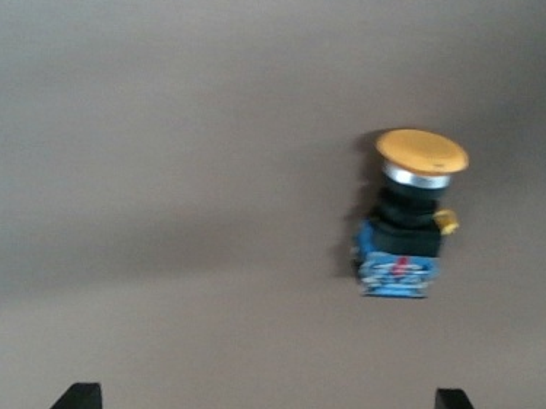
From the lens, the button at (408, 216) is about 251 mm away.
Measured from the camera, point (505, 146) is 269 mm away.
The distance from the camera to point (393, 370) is 326 mm.
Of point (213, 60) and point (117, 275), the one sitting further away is point (117, 275).
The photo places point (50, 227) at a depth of 273 mm.
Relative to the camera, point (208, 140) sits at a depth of 259 mm.
